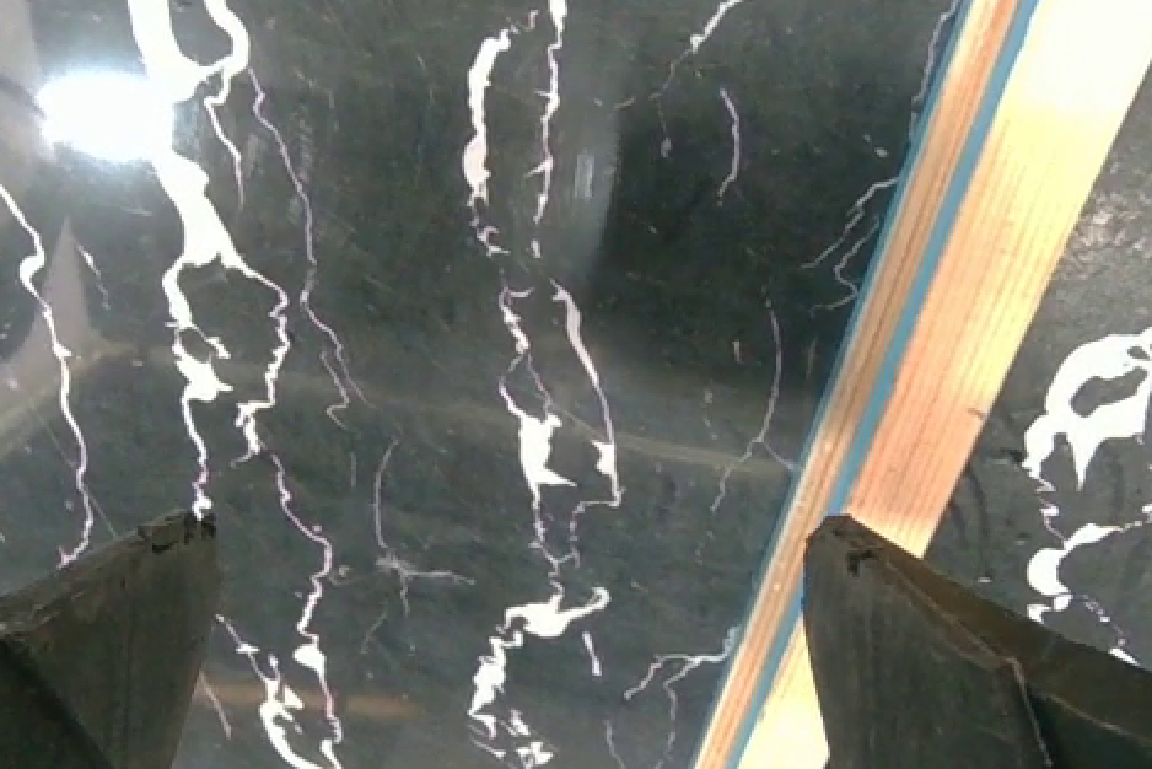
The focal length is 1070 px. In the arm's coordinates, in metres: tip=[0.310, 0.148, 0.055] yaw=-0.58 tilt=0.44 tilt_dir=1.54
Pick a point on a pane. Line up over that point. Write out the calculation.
Pane: pixel (261, 165)
Going straight down, the gripper lands at: (567, 397)
Offset right in the image ≈ -0.050 m
Offset up in the image ≈ 0.039 m
Image right, in the arm's axes = (cos(yaw), sin(yaw)) = (cos(-0.58), sin(-0.58)) = (0.836, -0.548)
Image up, in the arm's axes = (-sin(yaw), cos(yaw)) = (0.548, 0.836)
Move = offset right × image right + offset up × image up = -0.050 × (0.836, -0.548) + 0.039 × (0.548, 0.836) = (-0.020, 0.060) m
Goal = tip + move = (0.310, 0.148) + (-0.020, 0.060) = (0.290, 0.208) m
Distance to move = √((-0.020)² + 0.060²) = 0.063 m
Lined up before moving (within 0.02 m)? 0.063 ≥ 0.02, so no
